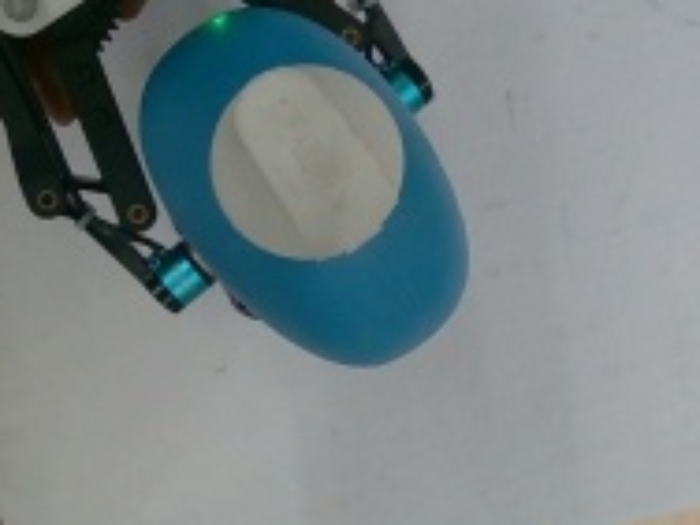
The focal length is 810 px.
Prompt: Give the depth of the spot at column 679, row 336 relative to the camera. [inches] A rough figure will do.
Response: Roughly 14 inches.

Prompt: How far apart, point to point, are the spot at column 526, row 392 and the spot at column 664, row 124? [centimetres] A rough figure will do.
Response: Roughly 12 centimetres.

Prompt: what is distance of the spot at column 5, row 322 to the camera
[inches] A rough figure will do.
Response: Roughly 12 inches.

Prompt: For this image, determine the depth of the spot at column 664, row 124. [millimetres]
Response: Roughly 345 millimetres.

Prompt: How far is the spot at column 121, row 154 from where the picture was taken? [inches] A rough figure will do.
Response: Roughly 8 inches.

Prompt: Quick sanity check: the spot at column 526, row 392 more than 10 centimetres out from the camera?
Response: Yep.

